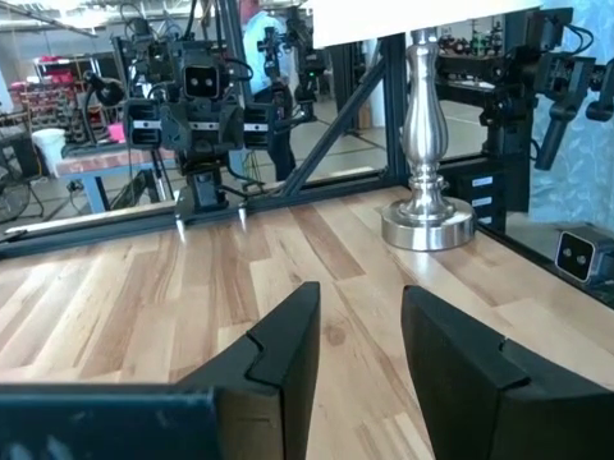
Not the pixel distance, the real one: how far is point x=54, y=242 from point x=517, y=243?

I get 73.0 centimeters.

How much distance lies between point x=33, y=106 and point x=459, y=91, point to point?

About 358.9 centimeters, straight-line.

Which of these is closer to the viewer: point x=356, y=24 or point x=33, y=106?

Point x=356, y=24, I think.

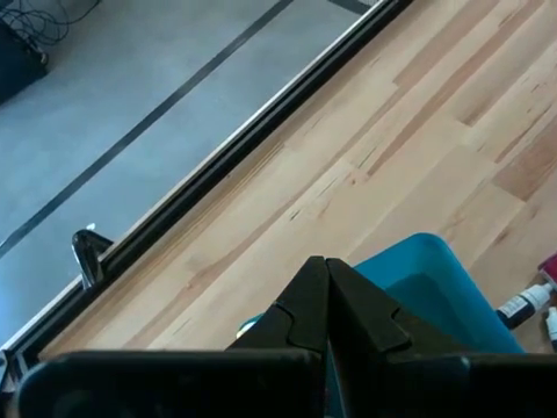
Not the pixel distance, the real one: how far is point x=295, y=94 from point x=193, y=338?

I get 31.2 centimeters.

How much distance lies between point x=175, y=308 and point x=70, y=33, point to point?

About 297.4 centimeters, straight-line.

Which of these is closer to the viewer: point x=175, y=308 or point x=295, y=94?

Point x=175, y=308, I think.

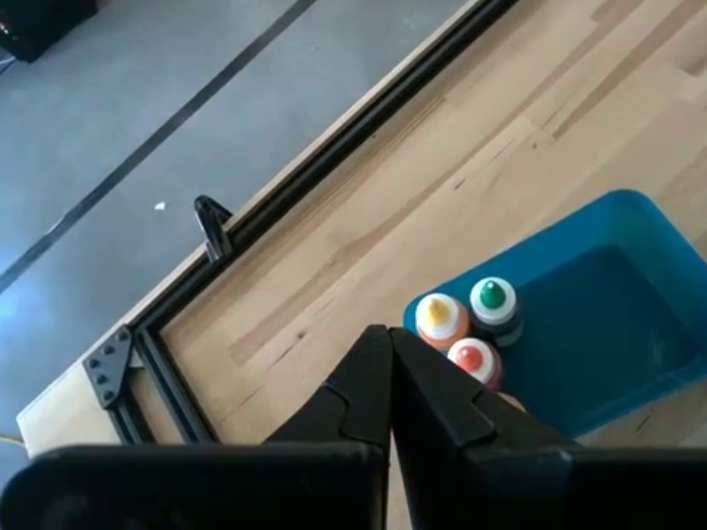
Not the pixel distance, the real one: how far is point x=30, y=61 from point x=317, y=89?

I get 177.6 centimeters.

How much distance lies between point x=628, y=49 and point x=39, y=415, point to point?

About 68.0 centimeters, straight-line.

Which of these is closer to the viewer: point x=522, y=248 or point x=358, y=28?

Point x=522, y=248, I think.

